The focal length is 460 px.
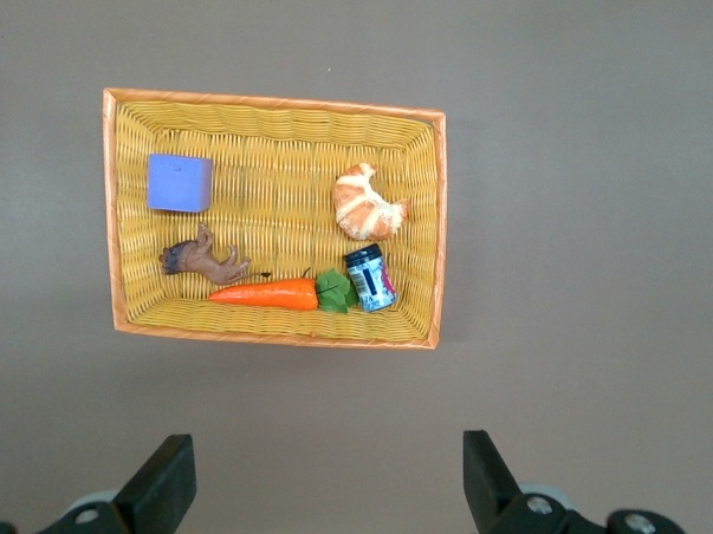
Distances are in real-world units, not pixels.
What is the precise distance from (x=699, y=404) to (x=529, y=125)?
46.3 cm

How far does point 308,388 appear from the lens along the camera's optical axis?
2.039 ft

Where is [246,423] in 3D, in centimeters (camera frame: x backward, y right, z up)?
(-62.4, -15.1, -21.5)

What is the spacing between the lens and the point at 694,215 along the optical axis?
0.610 m

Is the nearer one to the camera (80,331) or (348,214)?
(348,214)

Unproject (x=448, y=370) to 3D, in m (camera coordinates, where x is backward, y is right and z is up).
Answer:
(-0.623, 0.126, -0.142)

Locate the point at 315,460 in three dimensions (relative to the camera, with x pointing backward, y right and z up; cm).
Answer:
(-63.1, -5.8, -26.9)

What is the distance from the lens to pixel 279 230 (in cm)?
59.8

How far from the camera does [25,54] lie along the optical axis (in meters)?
0.575

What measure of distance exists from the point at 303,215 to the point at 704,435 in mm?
645

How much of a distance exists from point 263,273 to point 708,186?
1.993 feet

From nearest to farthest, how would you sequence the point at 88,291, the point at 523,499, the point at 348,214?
1. the point at 523,499
2. the point at 348,214
3. the point at 88,291

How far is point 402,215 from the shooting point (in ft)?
1.878

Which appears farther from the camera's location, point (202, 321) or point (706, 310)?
point (706, 310)

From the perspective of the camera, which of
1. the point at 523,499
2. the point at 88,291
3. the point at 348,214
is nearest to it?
the point at 523,499

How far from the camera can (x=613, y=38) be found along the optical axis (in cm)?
58.5

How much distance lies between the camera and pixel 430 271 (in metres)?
0.563

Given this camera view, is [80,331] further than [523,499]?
Yes

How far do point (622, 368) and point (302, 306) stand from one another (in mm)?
452

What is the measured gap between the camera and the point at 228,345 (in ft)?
2.013

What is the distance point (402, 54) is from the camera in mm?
583

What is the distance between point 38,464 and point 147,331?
280mm

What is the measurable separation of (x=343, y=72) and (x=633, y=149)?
0.394 metres
